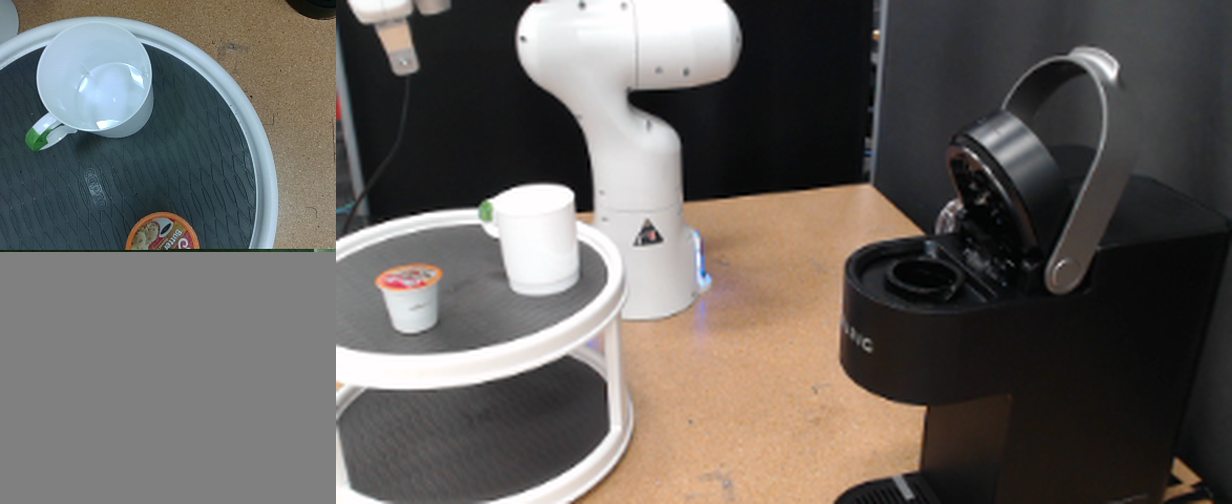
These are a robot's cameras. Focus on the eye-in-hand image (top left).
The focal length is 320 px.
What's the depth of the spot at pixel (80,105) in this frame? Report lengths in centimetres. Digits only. 26.4
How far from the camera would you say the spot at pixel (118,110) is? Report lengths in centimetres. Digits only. 27.0
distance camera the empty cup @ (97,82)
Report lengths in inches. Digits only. 10.8
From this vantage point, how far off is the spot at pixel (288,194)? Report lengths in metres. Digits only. 0.443
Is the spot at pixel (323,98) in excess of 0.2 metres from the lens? Yes
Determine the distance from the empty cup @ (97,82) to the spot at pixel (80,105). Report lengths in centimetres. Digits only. 2.5
